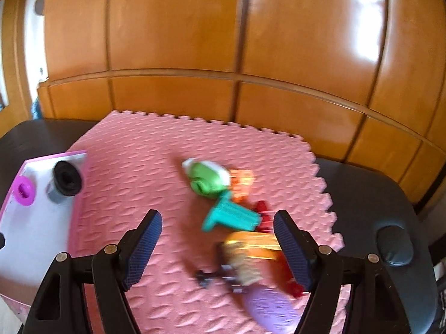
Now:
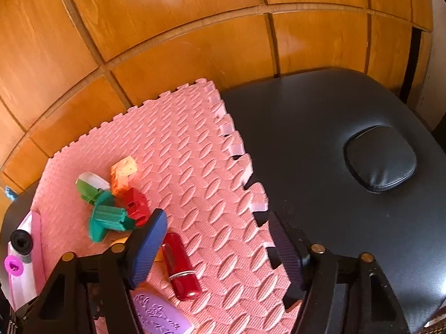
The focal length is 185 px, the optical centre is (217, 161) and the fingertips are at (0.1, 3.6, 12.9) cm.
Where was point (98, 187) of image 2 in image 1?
[226, 183]
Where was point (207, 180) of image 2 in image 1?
[308, 219]
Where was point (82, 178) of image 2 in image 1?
[210, 167]
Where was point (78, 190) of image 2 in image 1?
[194, 172]
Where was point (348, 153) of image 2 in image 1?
[378, 236]
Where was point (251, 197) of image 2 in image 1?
[335, 240]
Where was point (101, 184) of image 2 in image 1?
[229, 182]
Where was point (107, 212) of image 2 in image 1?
[241, 211]
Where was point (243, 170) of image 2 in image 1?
[331, 222]
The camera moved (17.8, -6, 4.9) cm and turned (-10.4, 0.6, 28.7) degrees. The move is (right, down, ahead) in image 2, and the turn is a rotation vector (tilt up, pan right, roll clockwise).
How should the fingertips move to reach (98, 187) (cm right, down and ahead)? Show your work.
In image 1: (226, 183)
Lens distortion: too large to triangulate
Depth ~ 21.8 cm
Right of the camera ~ -16.6 cm
Down from the camera ~ 3.7 cm
Offset = (right, down, depth) - fingertips = (-16.6, 3.7, 21.8) - (0.1, 3.6, 12.9) = (-16.7, 0.1, 8.9) cm
Between the fingers? no
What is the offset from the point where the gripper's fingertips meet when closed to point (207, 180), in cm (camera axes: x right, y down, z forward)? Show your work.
In image 1: (308, 219)
Lens distortion: too large to triangulate
Depth ~ 22.6 cm
Right of the camera = (x - centre x) * depth / focal length = (207 - 217) * 22.6 / 185 = -1.2 cm
Down from the camera = (y - centre y) * depth / focal length = (180 - 161) * 22.6 / 185 = 2.3 cm
Offset = (right, down, depth) - fingertips = (-1.2, 2.3, 22.6) - (0.1, 3.6, 12.9) = (-1.3, -1.3, 9.7) cm
Between the fingers? no
